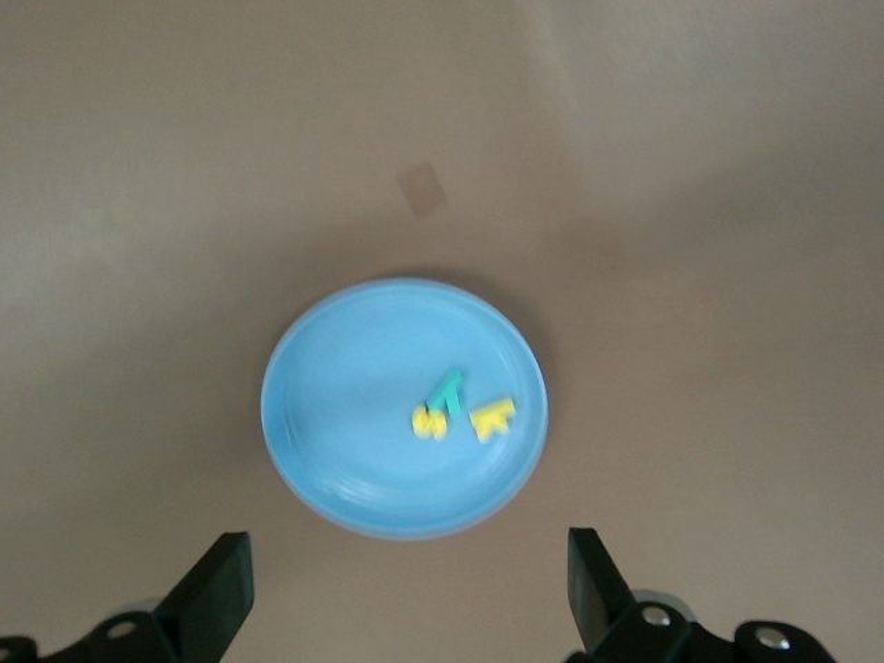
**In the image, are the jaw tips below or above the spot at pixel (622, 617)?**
Above

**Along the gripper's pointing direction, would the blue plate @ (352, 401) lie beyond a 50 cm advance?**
No

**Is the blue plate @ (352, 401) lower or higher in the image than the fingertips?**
Higher

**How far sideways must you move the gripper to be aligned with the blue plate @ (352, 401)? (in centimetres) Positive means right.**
-6

